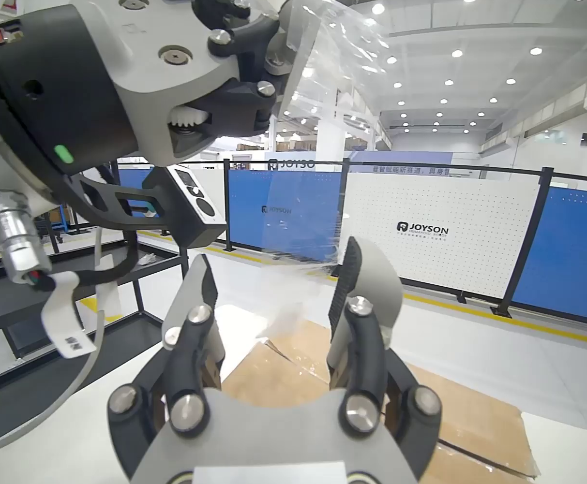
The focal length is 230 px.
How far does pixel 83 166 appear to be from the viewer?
84 mm

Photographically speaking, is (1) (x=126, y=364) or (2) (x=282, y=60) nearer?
(2) (x=282, y=60)

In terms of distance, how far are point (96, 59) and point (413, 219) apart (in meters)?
2.357

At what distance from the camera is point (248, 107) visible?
98 millimetres

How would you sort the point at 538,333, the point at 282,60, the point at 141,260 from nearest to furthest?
the point at 282,60, the point at 141,260, the point at 538,333

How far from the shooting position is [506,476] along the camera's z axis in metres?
0.172

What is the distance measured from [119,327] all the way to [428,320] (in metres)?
1.915

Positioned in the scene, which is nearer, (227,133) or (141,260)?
(227,133)

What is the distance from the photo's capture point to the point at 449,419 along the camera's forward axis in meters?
0.233

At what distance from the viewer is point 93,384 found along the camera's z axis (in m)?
0.432

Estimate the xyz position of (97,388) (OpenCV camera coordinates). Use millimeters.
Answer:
(-385, 289, 425)

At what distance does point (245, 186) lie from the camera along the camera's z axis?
9.444 ft

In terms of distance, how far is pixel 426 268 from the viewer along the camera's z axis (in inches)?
85.55

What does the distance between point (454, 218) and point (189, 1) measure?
2.345 m

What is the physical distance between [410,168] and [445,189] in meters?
0.341

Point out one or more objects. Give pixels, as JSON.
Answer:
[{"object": "clear tape strip", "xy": [317, 85]}]

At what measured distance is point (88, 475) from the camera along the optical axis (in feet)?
0.937

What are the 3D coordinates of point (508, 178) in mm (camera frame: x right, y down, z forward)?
(1627, -475, 1723)
